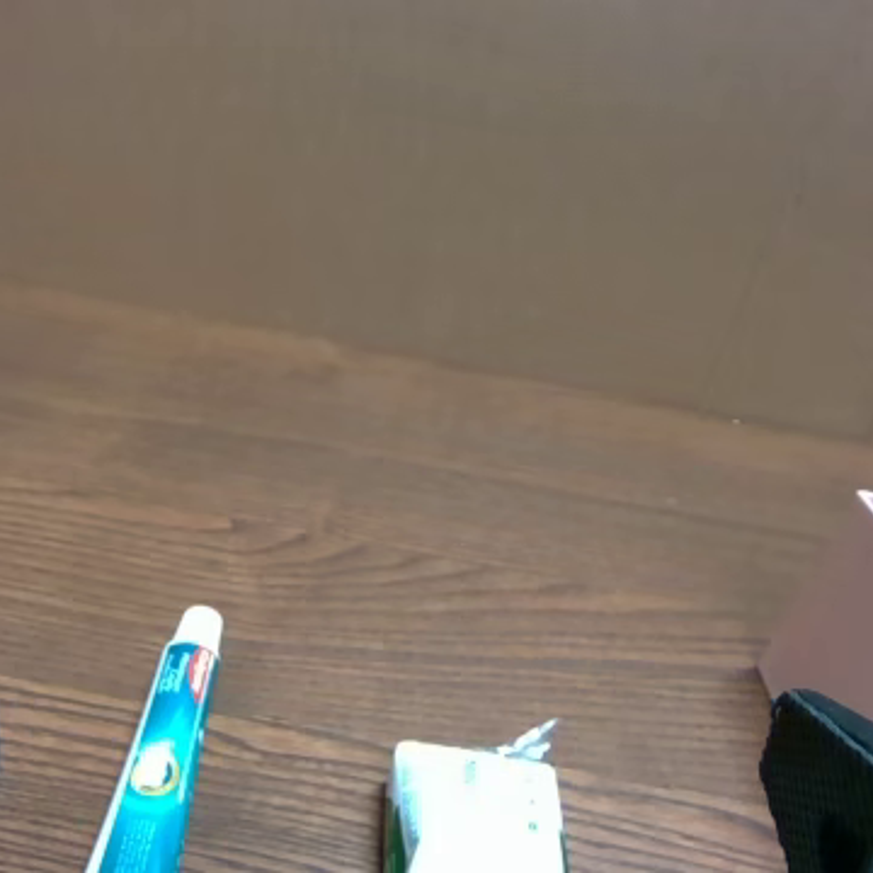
- in-plane offset from the tool axis to the toothpaste tube at pixel column 149, row 825: left 0.07 m, down 0.14 m
- TCP to the toothpaste tube at pixel column 149, row 825 along tool axis: 0.09 m
